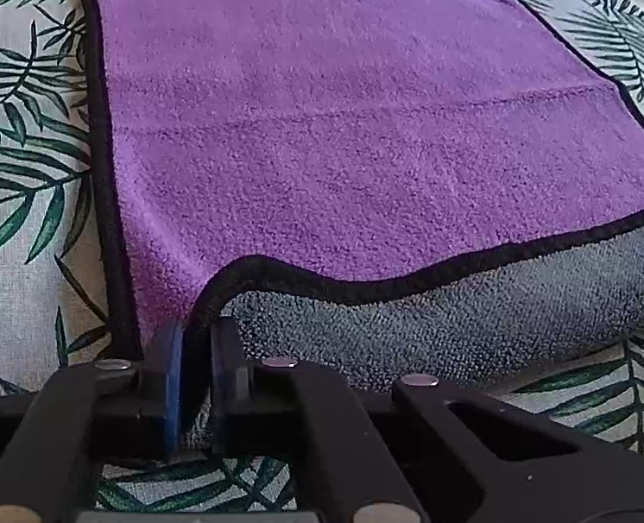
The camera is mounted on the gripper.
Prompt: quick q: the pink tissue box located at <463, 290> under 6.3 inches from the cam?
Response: no pink tissue box in view

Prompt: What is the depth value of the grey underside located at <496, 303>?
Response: ~8 inches

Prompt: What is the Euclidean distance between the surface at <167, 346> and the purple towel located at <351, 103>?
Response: ~8 inches

